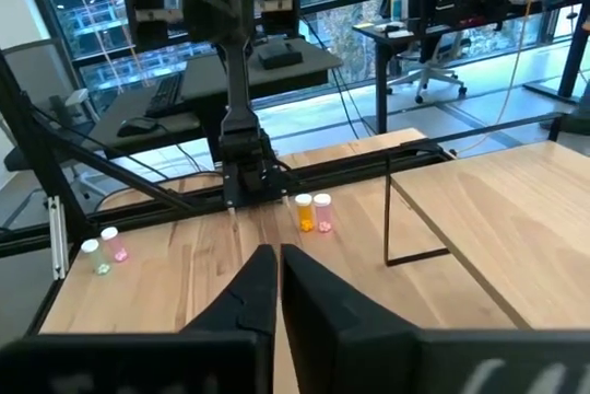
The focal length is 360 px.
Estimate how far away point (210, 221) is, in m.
0.676
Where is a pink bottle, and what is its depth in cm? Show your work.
Position in the image: (110, 233)
Endpoints: (106, 227), (121, 261)
Size in pixels = √((121 − 106)² + (261 − 227)²) = 37 px
Physical size ≈ 6.4 cm
Depth = focal length × physical size / size in pixels = 360 × 6.4 / 37 = 62.3 cm
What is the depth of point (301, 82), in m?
0.972
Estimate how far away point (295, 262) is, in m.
0.090
